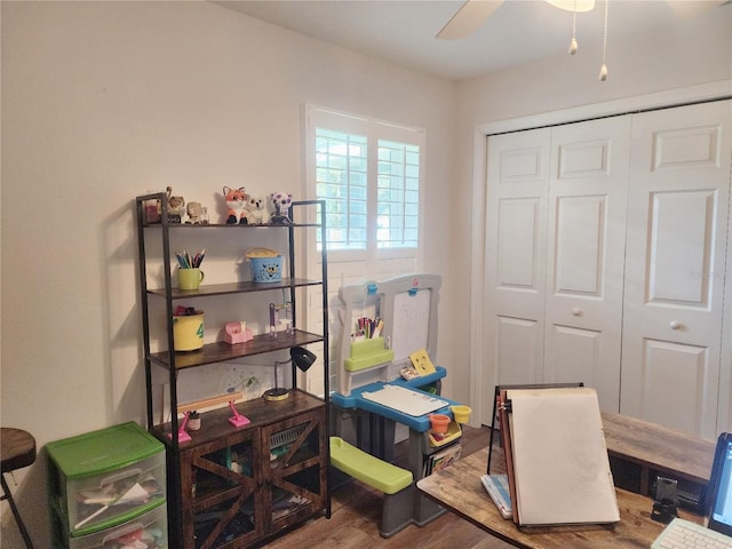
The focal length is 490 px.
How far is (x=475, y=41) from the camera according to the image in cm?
270

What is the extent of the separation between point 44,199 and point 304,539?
6.05 ft

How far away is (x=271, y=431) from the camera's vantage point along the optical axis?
86.8 inches

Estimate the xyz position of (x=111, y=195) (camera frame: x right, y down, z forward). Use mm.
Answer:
(-1050, -328, 2031)

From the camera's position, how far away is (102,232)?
202cm

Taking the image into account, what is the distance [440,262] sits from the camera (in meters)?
3.51

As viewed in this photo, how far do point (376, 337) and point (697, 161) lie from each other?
191 cm

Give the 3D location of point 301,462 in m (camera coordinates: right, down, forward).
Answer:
(-0.31, 0.89, 2.34)

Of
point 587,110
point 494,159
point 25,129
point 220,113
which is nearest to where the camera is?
point 25,129

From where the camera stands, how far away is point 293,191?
2604 millimetres

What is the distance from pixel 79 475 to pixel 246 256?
110cm

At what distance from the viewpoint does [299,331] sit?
255 cm

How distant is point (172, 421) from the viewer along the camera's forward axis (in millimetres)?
1916

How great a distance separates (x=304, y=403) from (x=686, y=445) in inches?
62.1

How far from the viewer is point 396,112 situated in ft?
10.1

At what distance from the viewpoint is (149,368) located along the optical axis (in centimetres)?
212

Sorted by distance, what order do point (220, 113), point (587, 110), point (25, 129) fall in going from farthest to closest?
point (587, 110) → point (220, 113) → point (25, 129)

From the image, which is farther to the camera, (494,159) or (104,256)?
(494,159)

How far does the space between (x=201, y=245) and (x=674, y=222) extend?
2407 mm

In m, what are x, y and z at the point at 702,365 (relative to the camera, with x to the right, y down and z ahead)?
(1.74, 0.47, 2.55)

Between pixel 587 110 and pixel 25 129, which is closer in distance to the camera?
pixel 25 129

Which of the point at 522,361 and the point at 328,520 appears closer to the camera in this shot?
the point at 328,520

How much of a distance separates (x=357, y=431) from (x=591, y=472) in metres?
1.77
